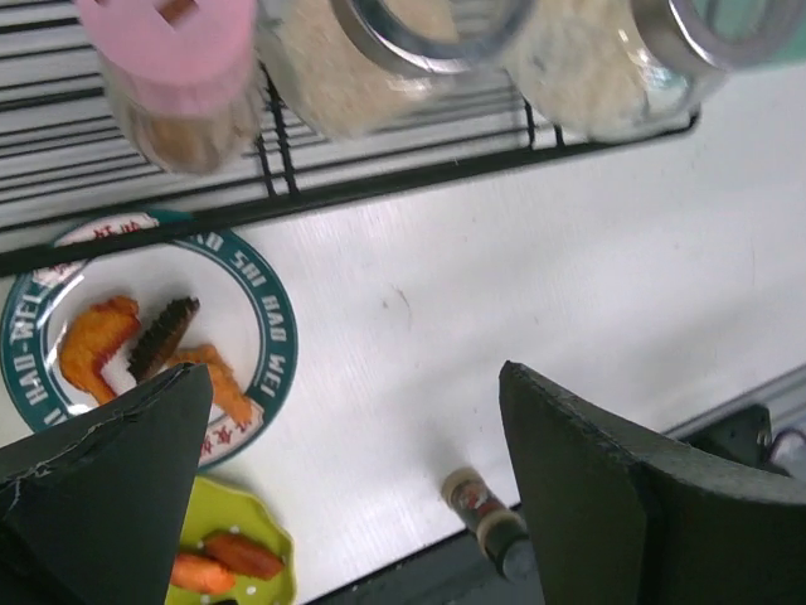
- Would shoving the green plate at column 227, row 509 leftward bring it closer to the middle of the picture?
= no
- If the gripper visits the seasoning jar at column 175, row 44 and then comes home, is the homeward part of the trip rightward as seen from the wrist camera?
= yes
